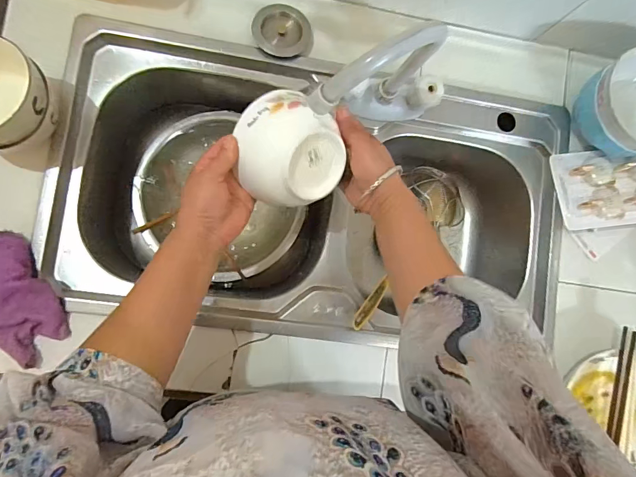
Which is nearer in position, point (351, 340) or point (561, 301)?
point (351, 340)

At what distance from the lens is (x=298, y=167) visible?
40.3 centimetres

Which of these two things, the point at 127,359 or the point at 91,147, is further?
the point at 91,147

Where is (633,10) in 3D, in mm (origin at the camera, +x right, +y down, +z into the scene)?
(474, -345, 610)

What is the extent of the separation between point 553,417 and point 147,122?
0.67 metres

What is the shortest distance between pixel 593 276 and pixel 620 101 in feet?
0.89

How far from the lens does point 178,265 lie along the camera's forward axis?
1.195ft

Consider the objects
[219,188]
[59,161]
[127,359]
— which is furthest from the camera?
[59,161]

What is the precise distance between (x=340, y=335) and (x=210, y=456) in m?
0.33

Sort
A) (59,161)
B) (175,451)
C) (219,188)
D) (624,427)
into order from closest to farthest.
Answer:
(175,451) → (219,188) → (59,161) → (624,427)

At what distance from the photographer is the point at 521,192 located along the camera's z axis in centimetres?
65.7

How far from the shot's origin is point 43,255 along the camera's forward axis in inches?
19.80

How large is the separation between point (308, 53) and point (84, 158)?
360mm

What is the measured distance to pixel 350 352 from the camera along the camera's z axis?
54.8 cm

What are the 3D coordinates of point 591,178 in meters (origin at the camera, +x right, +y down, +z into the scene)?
(0.419, -0.093, 0.625)

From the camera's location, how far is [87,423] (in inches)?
11.00

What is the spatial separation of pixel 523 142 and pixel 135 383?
0.62m

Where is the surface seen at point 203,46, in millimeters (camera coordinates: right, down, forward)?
(-166, -277, 547)

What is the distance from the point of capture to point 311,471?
235 millimetres

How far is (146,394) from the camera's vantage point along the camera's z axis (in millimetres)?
325

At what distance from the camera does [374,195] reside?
1.411 ft

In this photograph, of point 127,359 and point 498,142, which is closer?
point 127,359

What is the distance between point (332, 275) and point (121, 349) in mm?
429
